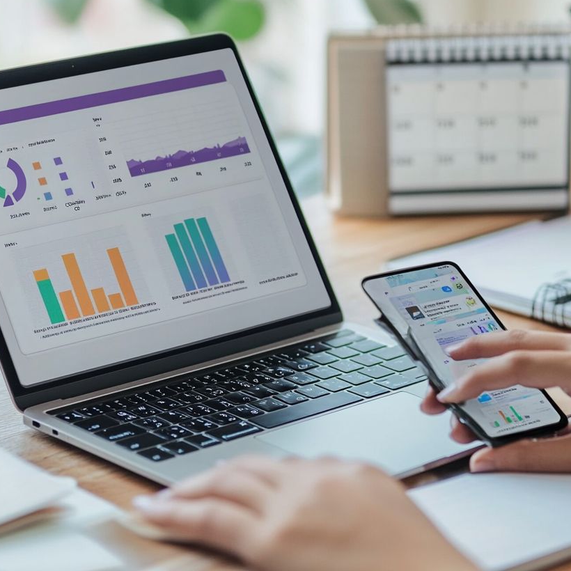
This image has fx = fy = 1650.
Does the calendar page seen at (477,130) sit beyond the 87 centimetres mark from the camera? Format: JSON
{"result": true}
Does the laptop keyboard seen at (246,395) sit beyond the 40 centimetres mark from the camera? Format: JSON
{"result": true}
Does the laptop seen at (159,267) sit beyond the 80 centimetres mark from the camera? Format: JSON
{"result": true}
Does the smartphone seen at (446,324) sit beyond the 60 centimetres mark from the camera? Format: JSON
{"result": true}
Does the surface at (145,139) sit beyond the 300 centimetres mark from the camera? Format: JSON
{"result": false}
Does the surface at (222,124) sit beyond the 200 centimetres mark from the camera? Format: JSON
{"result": false}
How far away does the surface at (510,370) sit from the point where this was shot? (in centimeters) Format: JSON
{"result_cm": 93.6}
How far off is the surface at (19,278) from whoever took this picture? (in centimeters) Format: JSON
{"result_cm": 104.4}
